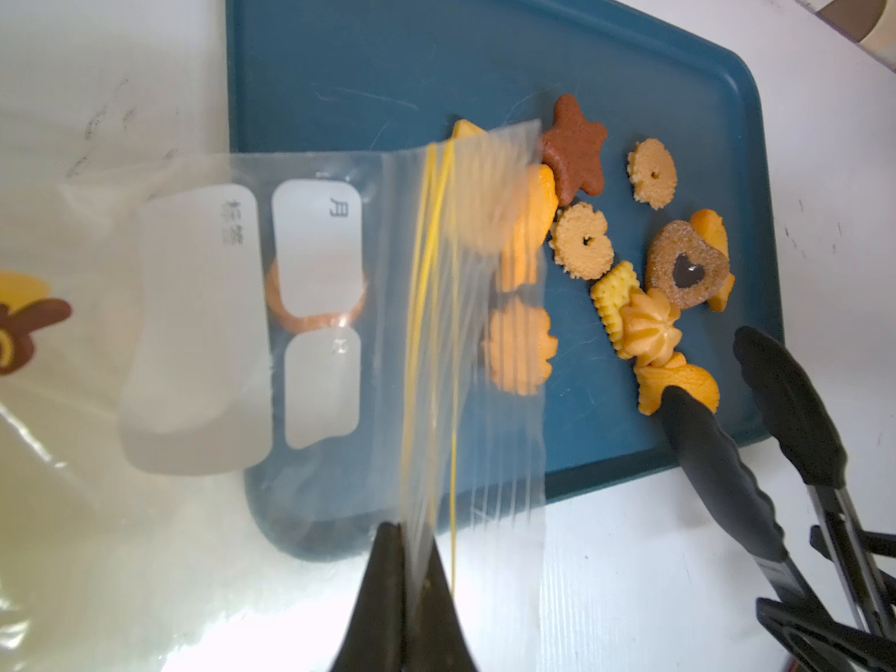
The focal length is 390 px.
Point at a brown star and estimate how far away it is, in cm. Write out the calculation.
Location: (575, 138)
Edges: (570, 203), (577, 101)
Apparent size = √((577 - 570)² + (203 - 101)²) = 102 px
Physical size ≈ 5.1 cm
Distance from the camera = focal length · physical size / apparent size = 390 · 5.1 / 102 = 19.5 cm
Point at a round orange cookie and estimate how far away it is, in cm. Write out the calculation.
Location: (583, 252)
Edges: (572, 206), (589, 279)
Apparent size = √((589 - 572)² + (279 - 206)²) = 75 px
Physical size ≈ 3.9 cm
Distance from the camera = focal length · physical size / apparent size = 390 · 3.9 / 75 = 20.3 cm
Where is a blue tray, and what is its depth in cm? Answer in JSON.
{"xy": [366, 58], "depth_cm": 17.9}
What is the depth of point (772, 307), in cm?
29.4
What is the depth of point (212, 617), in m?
0.142
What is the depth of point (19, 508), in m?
0.116
